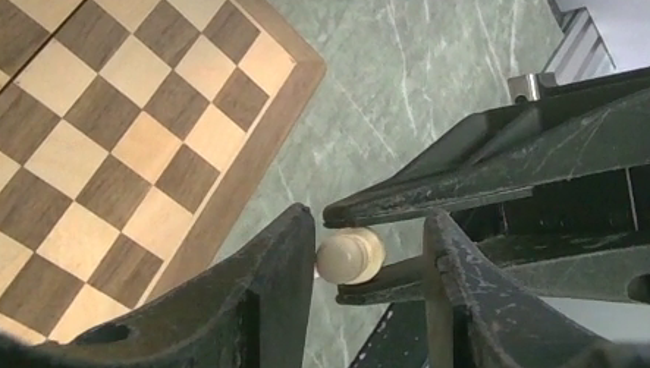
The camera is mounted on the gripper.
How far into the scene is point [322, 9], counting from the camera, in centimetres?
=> Roughly 47.9 cm
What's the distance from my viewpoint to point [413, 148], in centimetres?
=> Roughly 53.2 cm
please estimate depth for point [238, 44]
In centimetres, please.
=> Roughly 40.4 cm
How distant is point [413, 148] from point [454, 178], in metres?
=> Roughly 0.369 m
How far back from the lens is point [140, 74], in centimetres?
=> Roughly 36.4 cm
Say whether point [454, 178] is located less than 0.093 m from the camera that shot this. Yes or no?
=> No
